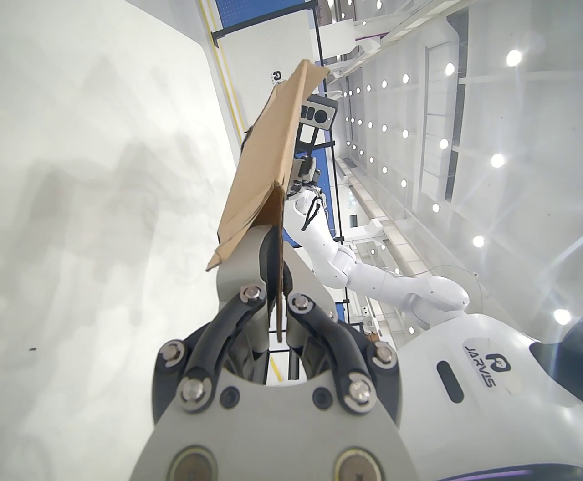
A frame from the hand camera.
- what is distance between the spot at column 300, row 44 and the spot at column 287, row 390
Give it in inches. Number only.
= 125.0
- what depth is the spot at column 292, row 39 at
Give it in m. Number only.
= 2.284
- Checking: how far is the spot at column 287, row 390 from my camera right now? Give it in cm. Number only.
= 6.0
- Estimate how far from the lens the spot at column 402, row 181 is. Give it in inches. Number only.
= 210.4
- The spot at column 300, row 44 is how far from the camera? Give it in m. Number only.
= 2.296
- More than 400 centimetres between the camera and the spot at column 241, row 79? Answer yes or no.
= no
